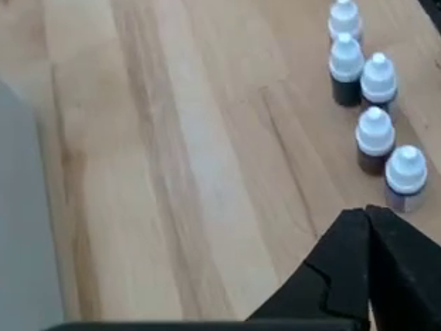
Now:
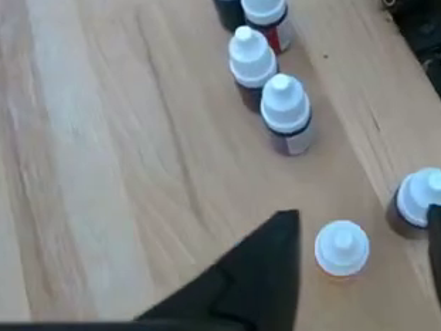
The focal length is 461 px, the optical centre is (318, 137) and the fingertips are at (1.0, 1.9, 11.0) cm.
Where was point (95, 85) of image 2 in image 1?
[232, 155]
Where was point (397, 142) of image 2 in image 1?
out of view
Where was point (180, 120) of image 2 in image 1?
[306, 183]
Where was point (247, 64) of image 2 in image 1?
[373, 137]
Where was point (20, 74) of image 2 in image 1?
[170, 146]
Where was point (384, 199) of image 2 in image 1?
out of view
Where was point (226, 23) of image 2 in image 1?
[338, 99]
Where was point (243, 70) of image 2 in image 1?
[368, 142]
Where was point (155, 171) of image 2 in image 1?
[287, 227]
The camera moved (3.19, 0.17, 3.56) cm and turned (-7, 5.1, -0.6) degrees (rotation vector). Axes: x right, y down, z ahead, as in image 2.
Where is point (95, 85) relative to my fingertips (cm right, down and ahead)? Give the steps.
In image 1: (232, 155)
Lens distortion: small
With the camera's turn undone = (232, 155) rotated by (7, -5.1, 0.6) degrees = (188, 97)
Shift in x = 188 - 95 = 93 px
Pixels from centre = 188 - 318 = -130 px
Depth = (focal length * move right - pixels from centre * move ahead) / shift = (461 * 3.19 - (-130) * 3.56) / 93 = (1470.59 - (-462.8)) / 93 = 1933.39 / 93 = 20.8 cm
Right of the camera = (x - centre x) * depth / focal length = (95 - 318) * 20.8 / 461 = -10.1 cm
Down from the camera = (y - centre y) * depth / focal length = (85 - 137) * 20.8 / 461 = -2.3 cm
From the fingertips = (right, down, depth) - fingertips = (-10.1, -2.3, 20.8) - (1.0, 1.9, 11.0) = (-11.1, -4.2, 9.8) cm
Would the fingertips close on that exact spot? no
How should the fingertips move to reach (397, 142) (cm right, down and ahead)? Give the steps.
In image 1: out of view, so can't triangulate
Depth: about 19.3 cm
Right of the camera = (x - centre x) * depth / focal length = (397 - 318) * 19.3 / 461 = 3.3 cm
Down from the camera = (y - centre y) * depth / focal length = (142 - 137) * 19.3 / 461 = 0.2 cm
From the fingertips = (right, down, depth) - fingertips = (3.3, 0.2, 19.3) - (1.0, 1.9, 11.0) = (2.3, -1.7, 8.3) cm
Would the fingertips close on that exact spot? no
